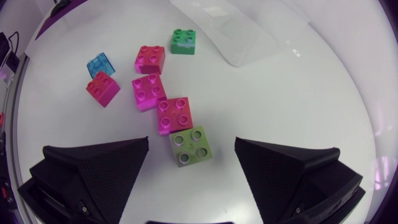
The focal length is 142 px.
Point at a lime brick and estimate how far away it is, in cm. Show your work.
Location: (193, 148)
Opposite edges: (173, 151), (207, 141)
Apparent size = √((207 − 173)² + (151 − 141)²) = 35 px
True size ≈ 3.1 cm
Depth = focal length × true size ÷ apparent size = 142 × 3.1 ÷ 35 = 12.6 cm
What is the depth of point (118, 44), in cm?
19.1
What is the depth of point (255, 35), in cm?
21.9
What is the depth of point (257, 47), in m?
0.204
